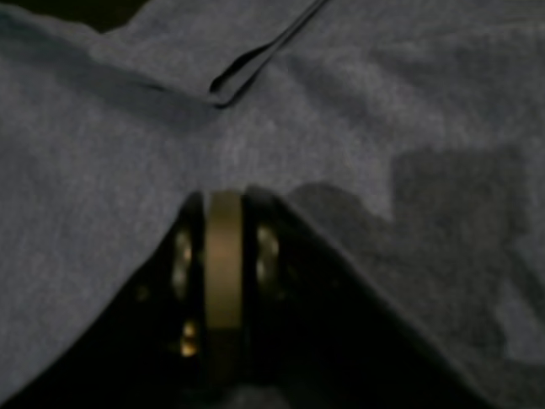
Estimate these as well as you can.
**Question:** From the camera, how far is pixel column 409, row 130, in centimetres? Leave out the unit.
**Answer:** 18.7

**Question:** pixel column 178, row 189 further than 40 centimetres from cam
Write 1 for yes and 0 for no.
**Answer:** 0

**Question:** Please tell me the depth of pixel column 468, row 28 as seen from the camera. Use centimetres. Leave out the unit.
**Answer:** 19.3

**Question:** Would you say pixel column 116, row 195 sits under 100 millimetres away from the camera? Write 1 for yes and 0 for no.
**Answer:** 0

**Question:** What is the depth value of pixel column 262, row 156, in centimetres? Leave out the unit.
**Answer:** 19.9

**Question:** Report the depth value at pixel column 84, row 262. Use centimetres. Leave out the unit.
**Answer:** 20.7

